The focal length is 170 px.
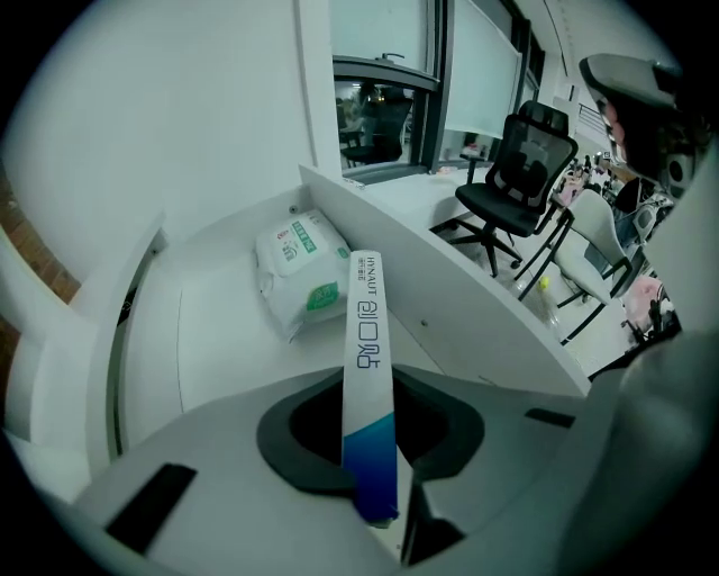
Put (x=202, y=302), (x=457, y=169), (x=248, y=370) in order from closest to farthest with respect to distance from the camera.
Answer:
(x=248, y=370)
(x=202, y=302)
(x=457, y=169)

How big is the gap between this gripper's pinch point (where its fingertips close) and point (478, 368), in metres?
0.089

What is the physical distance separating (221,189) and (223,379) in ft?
1.736

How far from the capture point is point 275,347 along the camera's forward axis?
187 millimetres

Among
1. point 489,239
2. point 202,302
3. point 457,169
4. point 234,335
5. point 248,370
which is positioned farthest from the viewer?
point 457,169

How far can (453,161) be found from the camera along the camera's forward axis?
1.294 meters

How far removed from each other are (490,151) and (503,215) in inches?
73.09

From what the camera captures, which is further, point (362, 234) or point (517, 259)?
point (517, 259)

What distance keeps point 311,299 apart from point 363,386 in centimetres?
12.2

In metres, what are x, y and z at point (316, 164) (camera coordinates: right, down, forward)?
(-0.156, -0.420, 0.505)

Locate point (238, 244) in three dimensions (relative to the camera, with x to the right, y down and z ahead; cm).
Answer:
(-22.6, -7.6, 26.9)

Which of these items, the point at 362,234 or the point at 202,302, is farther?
the point at 202,302

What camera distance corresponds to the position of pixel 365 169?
42.27 inches

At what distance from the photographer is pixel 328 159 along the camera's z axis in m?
0.510

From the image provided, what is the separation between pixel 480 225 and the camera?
1.289 meters

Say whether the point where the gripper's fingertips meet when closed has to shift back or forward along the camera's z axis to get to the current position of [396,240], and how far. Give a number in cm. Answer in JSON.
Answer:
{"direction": "forward", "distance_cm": 3.0}

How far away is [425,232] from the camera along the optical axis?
4.69 inches

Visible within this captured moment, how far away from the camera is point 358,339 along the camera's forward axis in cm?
9.2

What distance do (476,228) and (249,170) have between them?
53.24 inches

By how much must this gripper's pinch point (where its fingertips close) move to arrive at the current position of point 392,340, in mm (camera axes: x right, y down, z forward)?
(28, 9, 79)

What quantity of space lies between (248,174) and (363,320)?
589 mm

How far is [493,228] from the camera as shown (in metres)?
0.928

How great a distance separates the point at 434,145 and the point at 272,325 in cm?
145.5

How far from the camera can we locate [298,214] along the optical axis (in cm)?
29.5

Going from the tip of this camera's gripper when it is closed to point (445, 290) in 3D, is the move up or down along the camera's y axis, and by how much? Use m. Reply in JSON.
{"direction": "up", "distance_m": 0.050}

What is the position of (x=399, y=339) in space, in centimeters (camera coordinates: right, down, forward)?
(4.4, 6.2, 18.9)
